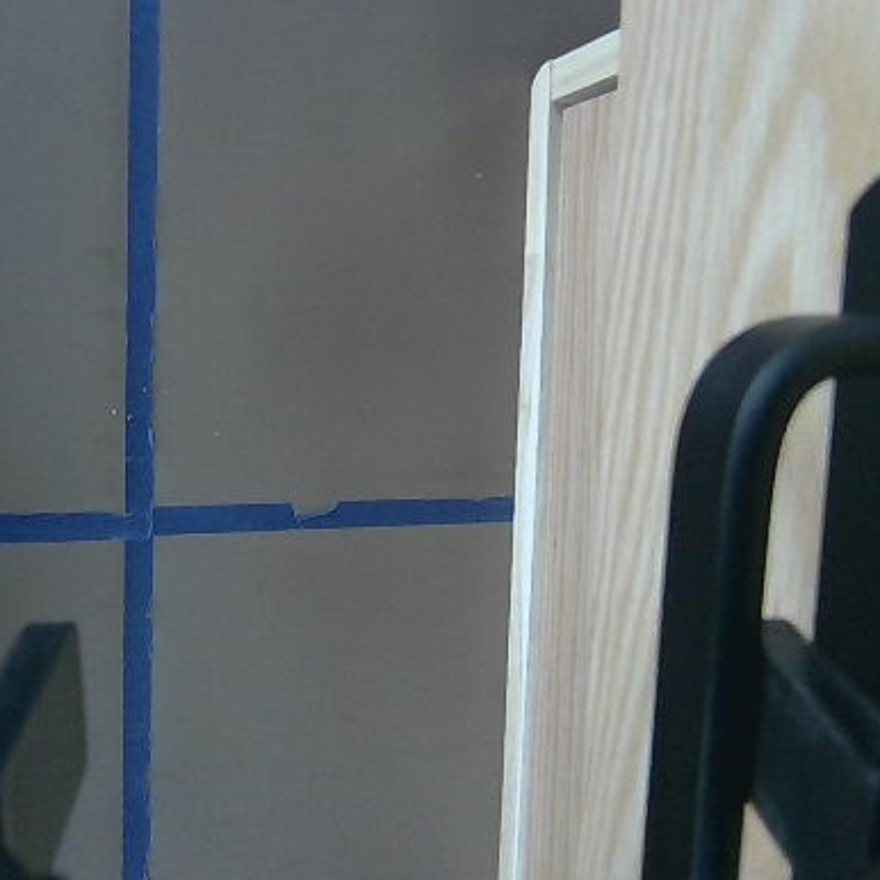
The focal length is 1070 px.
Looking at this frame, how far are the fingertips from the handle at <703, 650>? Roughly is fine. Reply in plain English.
Measured at the fingertips, my distance to the handle at <703, 650> is 44 mm.
